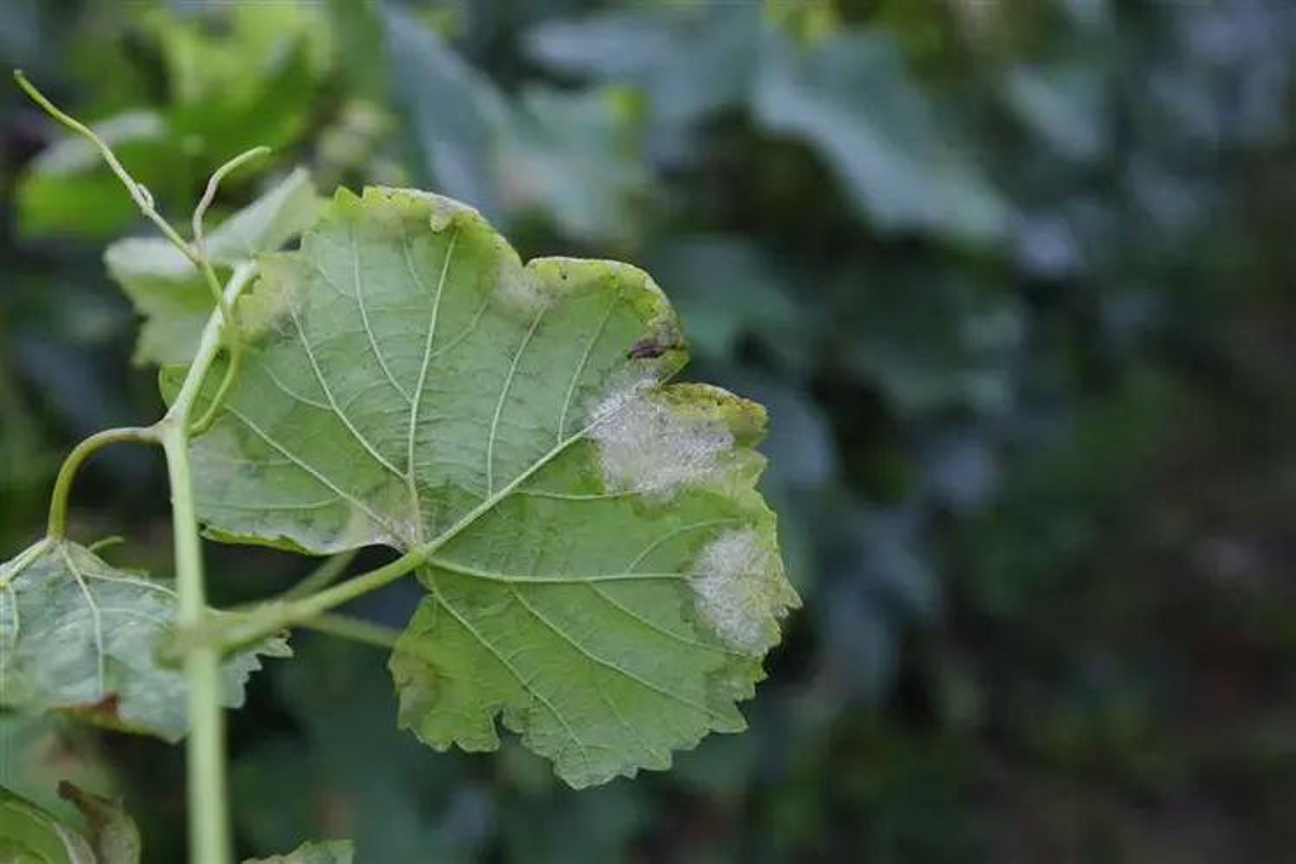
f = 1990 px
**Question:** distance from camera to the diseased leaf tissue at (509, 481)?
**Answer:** 0.305 meters.

